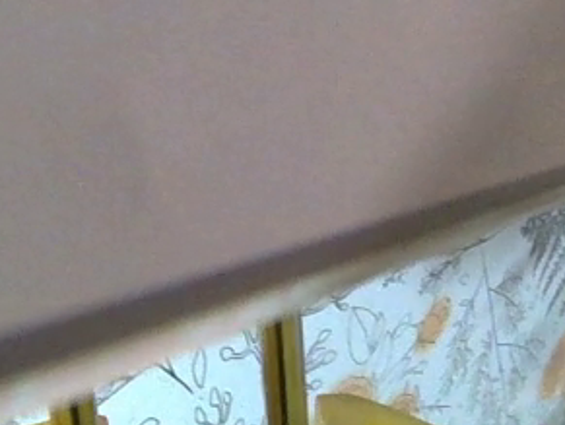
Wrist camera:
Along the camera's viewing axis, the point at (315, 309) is 0.205 m out.
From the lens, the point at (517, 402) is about 0.385 m away.
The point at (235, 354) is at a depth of 0.183 m.
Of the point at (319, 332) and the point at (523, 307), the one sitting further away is the point at (523, 307).
